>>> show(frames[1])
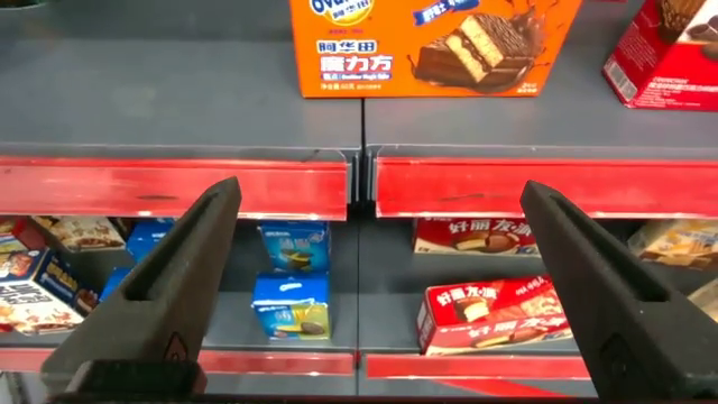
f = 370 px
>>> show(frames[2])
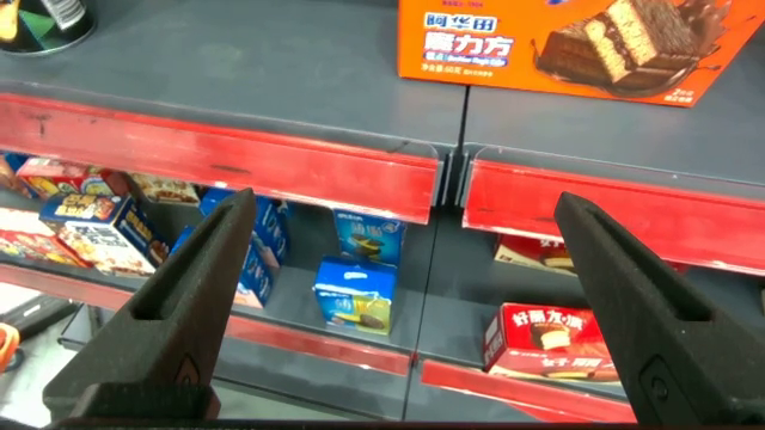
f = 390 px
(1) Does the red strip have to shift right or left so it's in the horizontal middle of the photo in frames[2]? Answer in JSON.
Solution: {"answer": "left"}
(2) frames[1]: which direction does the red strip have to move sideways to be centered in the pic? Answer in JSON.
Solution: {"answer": "left"}
